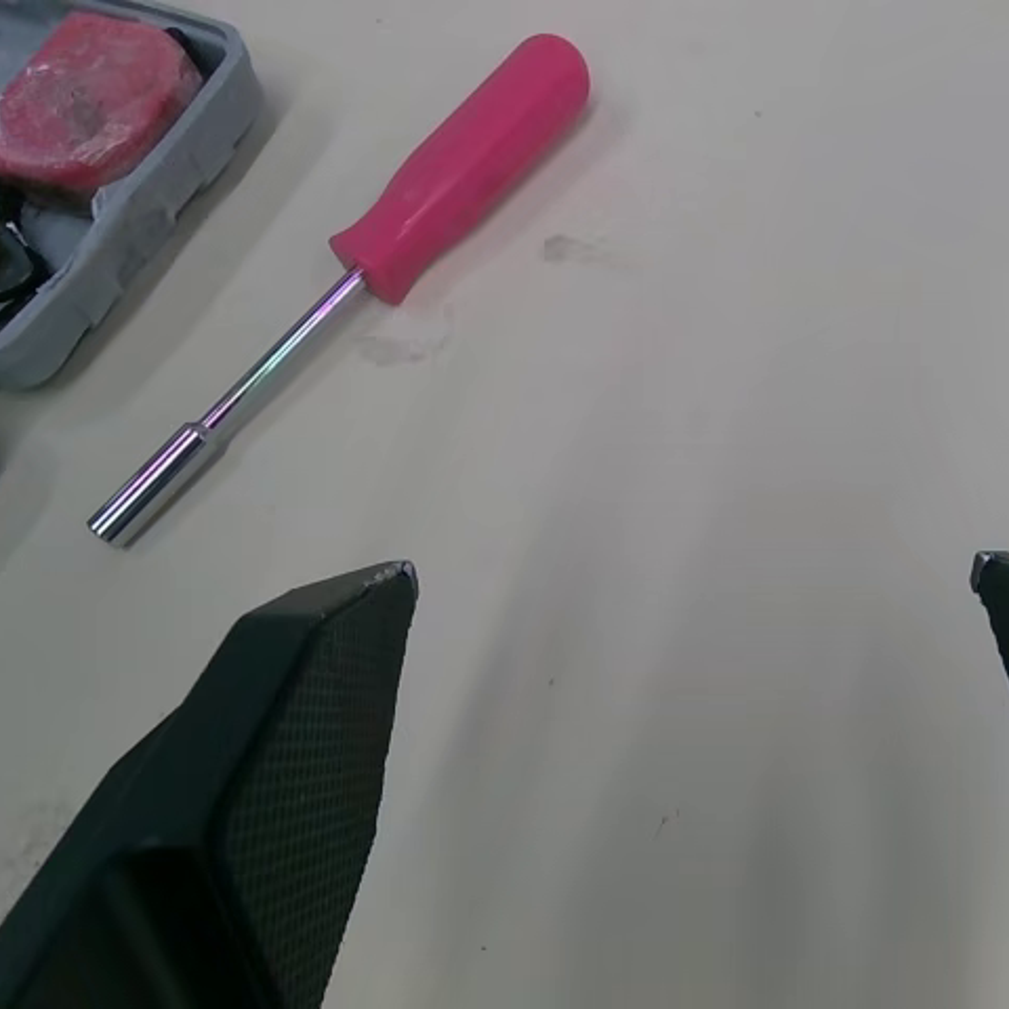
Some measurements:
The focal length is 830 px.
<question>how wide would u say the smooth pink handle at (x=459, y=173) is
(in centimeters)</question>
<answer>2.4 centimeters</answer>
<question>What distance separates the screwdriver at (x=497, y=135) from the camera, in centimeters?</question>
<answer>Estimated at 22.0 centimeters.</answer>
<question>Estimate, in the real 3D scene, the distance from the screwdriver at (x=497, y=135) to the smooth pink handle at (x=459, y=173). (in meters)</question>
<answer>Somewhere around 0.015 meters.</answer>
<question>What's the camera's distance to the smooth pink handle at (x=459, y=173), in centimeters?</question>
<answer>Maybe 21.7 centimeters.</answer>
